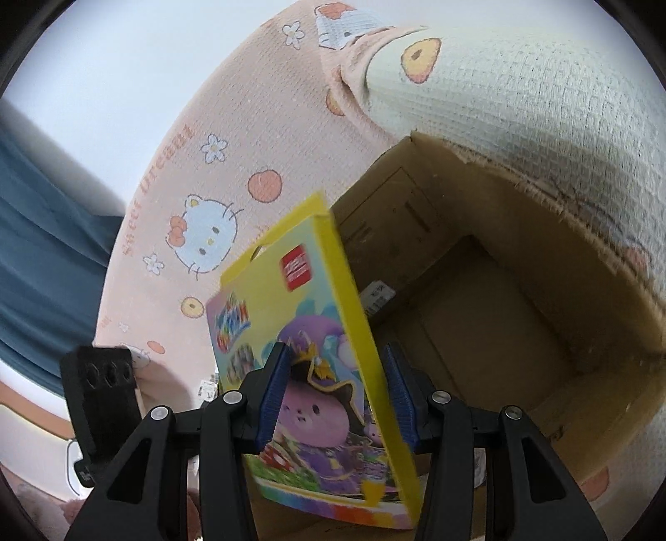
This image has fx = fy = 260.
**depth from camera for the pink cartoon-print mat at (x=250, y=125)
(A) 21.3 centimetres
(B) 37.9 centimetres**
B

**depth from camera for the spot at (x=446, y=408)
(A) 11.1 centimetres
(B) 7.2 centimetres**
B

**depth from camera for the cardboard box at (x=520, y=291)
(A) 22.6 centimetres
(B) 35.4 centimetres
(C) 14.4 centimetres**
A

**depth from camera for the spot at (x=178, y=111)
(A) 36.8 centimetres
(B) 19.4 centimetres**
A

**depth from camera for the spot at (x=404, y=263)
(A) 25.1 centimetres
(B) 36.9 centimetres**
A

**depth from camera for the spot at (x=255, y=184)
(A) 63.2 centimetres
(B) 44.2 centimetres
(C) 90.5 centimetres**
B

